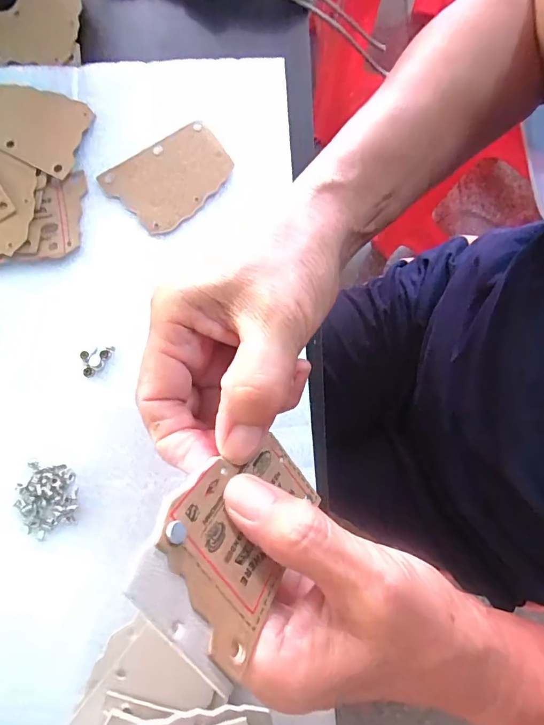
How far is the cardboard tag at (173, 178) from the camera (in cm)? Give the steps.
Edge pixels: (106, 195), (211, 132)
Physical size ≈ 7.8 cm
Size in pixels = √((211 - 106)² + (195 - 132)²) = 122 px
Focal length ≈ 420 px
Distance = focal length · physical size / size in pixels = 420 · 7.8 / 122 = 26.9 cm
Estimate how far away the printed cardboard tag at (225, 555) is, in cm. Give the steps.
Edge pixels: (296, 465), (211, 659)
Physical size ≈ 7.9 cm
Size in pixels = √((296 - 211)² + (659 - 465)²) = 212 px
Distance = focal length · physical size / size in pixels = 420 · 7.9 / 212 = 15.7 cm
